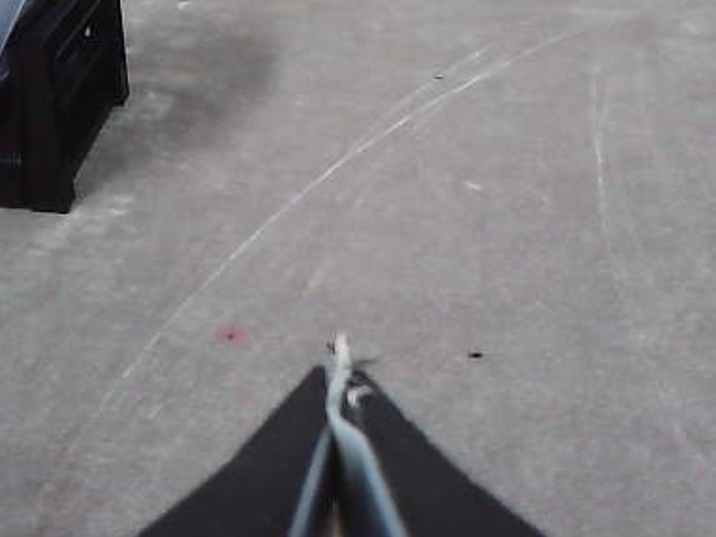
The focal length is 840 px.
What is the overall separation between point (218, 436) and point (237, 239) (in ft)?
0.357

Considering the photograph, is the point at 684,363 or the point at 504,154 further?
the point at 504,154

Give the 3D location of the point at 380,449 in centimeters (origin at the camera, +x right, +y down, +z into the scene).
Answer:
(0.3, 2.1, 10.1)

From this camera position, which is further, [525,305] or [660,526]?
[525,305]

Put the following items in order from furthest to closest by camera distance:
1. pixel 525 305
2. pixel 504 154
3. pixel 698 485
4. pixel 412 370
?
pixel 504 154 > pixel 525 305 > pixel 412 370 > pixel 698 485

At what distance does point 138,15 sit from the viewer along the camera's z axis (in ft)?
1.798

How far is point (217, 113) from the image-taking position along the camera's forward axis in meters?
0.448

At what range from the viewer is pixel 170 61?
49.6 cm

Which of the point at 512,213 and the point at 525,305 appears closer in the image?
the point at 525,305

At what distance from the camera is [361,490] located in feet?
0.332

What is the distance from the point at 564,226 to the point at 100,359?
21.1 cm

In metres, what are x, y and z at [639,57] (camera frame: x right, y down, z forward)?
(0.185, -0.139, 0.555)

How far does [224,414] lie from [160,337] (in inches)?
1.76

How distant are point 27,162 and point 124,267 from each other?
0.065 meters

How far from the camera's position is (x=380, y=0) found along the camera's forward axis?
1.989 feet

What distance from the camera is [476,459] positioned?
274 mm

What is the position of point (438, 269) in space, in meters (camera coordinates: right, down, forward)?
(0.034, 0.000, 0.353)

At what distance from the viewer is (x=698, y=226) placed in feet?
1.294

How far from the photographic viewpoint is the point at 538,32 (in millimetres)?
577

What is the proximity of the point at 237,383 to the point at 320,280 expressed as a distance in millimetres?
66

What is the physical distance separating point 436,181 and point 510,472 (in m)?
0.174

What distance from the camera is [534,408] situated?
293 millimetres

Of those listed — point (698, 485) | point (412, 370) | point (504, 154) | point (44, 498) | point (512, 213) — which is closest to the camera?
point (44, 498)
